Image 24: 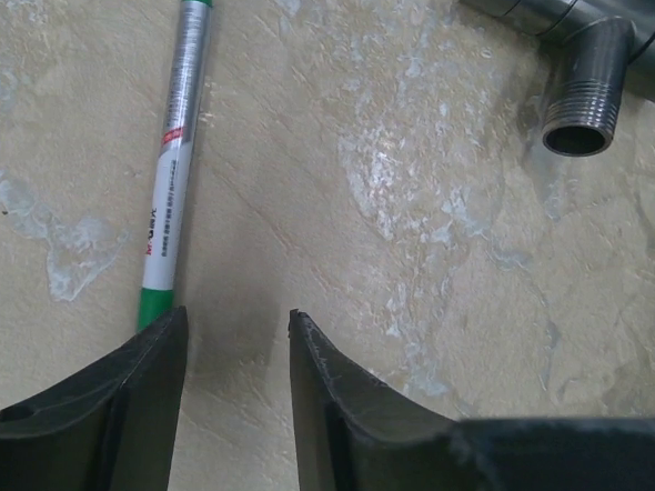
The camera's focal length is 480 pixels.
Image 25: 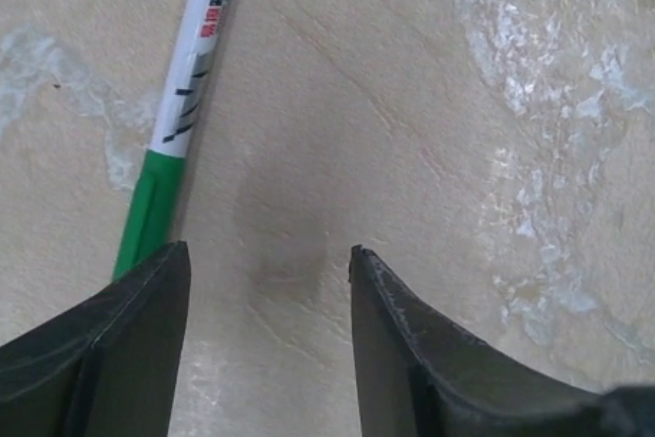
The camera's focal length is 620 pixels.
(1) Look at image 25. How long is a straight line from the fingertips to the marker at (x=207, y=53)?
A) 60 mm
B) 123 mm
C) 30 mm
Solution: A
